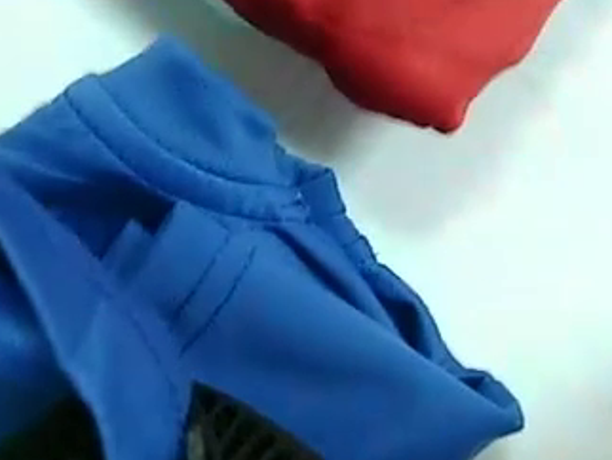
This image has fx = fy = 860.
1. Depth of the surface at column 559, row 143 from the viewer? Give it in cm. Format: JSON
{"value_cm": 21.6}
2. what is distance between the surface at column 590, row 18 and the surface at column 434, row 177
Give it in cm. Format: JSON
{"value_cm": 5.1}
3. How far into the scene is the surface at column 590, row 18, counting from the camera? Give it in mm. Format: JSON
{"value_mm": 216}
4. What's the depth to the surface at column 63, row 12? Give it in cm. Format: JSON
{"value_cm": 21.1}
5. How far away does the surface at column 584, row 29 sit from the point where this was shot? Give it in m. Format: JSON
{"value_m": 0.216}
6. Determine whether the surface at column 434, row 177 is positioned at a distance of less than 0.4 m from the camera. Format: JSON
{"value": true}
